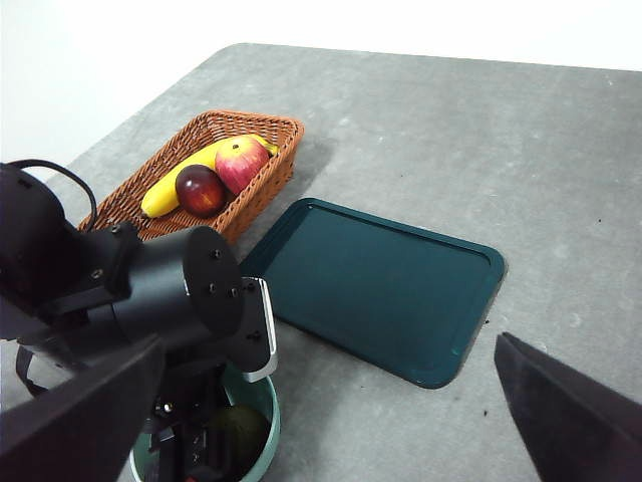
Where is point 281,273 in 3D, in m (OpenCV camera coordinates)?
(-0.053, 0.038, 0.505)

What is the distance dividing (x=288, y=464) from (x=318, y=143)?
442 mm

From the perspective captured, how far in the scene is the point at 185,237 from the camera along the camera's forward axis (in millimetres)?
247

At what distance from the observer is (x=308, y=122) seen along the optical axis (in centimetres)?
71.2

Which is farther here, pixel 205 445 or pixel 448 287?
pixel 448 287

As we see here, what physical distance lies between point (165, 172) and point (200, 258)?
423 mm

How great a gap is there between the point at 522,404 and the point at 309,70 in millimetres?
801

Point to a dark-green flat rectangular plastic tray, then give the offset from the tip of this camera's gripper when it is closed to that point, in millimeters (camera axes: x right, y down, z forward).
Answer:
(377, 285), offset (49, 18, 343)

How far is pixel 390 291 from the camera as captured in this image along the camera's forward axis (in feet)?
1.501

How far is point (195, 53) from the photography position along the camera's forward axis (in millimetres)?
1058

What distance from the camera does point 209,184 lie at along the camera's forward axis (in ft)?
1.838

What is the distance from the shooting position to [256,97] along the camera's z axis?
801 millimetres

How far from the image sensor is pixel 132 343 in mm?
237

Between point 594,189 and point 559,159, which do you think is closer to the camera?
point 594,189

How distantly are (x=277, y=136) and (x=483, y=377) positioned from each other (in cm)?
40.2

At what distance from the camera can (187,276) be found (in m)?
0.233

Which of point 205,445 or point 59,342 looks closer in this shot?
point 59,342

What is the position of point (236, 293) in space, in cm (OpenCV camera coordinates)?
(-5.6, 3.3, 27.2)

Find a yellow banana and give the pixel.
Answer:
(163, 195)
